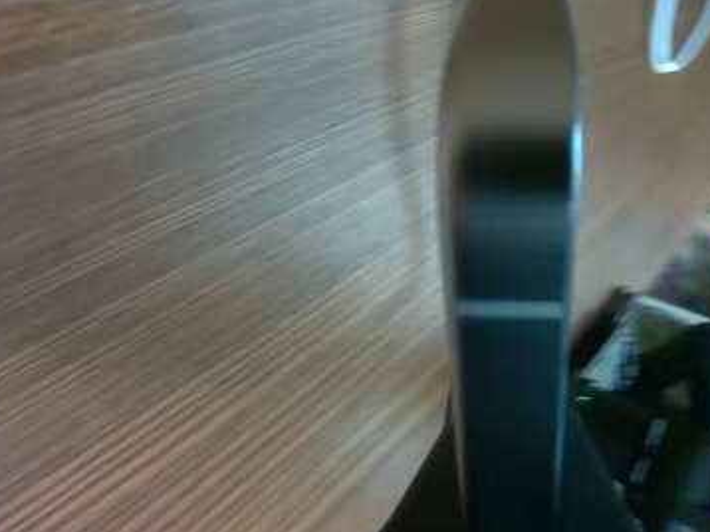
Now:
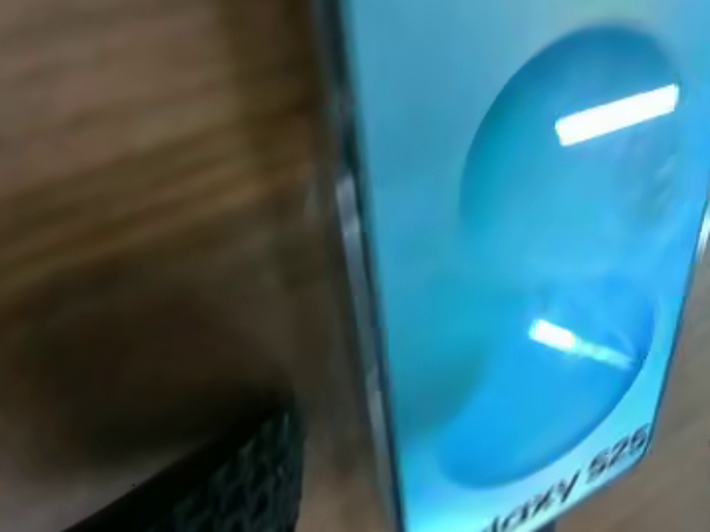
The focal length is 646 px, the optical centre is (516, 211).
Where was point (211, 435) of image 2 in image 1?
on the gripper
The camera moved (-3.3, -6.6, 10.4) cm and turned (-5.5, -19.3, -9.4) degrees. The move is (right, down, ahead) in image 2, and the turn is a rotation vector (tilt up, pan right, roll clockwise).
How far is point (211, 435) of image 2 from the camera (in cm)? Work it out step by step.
Same point in image 1: it moves with the camera, so can't triangulate
Depth ~ 8.9 cm
